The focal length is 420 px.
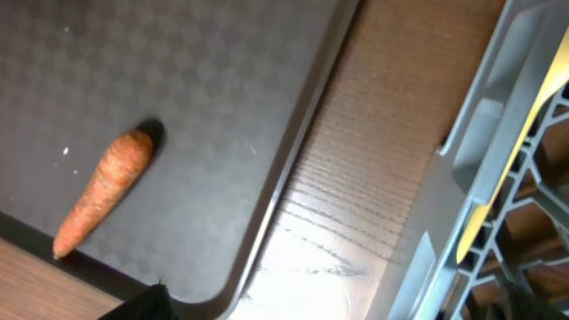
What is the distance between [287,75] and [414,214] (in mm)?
118

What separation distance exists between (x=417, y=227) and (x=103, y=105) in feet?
0.757

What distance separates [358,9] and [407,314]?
0.574 feet

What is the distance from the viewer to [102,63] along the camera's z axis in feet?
0.997

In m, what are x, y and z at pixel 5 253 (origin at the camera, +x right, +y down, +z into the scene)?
(-0.230, 0.078, 0.368)

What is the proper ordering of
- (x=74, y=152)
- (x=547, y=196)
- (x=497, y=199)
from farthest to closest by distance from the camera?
(x=74, y=152) → (x=497, y=199) → (x=547, y=196)

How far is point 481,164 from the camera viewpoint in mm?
155

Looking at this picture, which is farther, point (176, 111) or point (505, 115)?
point (176, 111)

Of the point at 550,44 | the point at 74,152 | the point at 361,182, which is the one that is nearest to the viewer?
the point at 550,44

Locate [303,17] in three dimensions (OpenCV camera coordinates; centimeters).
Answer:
(1.2, -8.8, 25.9)

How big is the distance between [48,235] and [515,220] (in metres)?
0.344

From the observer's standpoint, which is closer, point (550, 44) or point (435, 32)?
point (550, 44)

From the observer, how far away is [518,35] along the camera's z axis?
0.165m

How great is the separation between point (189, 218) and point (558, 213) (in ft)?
0.767

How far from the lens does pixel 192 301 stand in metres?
0.322

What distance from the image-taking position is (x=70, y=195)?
1.094 feet

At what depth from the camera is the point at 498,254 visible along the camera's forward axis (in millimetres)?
239

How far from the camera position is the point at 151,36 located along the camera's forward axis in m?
0.290

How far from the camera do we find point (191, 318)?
32.0 cm

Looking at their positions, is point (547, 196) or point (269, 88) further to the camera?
point (269, 88)

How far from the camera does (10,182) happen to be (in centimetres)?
34.7

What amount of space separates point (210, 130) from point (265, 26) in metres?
0.078

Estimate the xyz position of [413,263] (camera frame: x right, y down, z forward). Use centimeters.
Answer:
(6.6, 5.3, 20.7)
